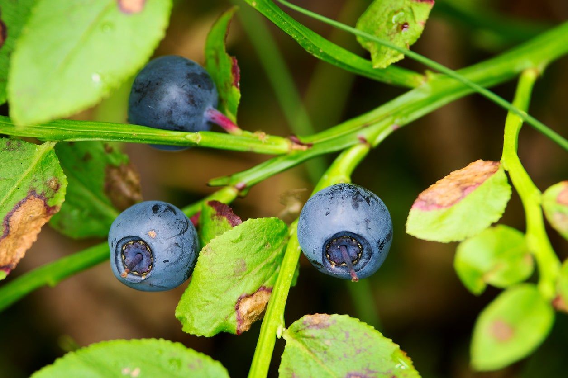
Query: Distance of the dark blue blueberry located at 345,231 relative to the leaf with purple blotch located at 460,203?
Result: 1 centimeter
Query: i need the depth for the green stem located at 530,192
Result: 7 centimeters
